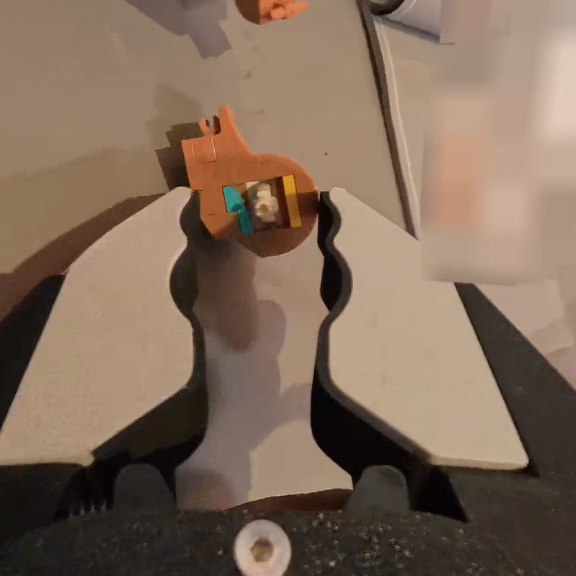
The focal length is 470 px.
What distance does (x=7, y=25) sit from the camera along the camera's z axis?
0.408ft

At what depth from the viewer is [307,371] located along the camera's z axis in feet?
0.577

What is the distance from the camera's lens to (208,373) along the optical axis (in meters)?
0.151

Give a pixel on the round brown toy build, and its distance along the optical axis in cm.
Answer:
(246,189), 14.1 cm

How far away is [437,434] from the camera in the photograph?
0.231 feet

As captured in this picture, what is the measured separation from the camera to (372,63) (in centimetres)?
22.6

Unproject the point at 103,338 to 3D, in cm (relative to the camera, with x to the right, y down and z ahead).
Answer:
(-3.1, 0.8, 7.9)

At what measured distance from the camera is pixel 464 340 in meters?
0.084

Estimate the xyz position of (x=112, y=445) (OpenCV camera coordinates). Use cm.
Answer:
(-2.4, 2.1, 6.6)

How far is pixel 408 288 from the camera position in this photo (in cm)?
9.4

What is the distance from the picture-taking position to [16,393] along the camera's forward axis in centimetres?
7.0
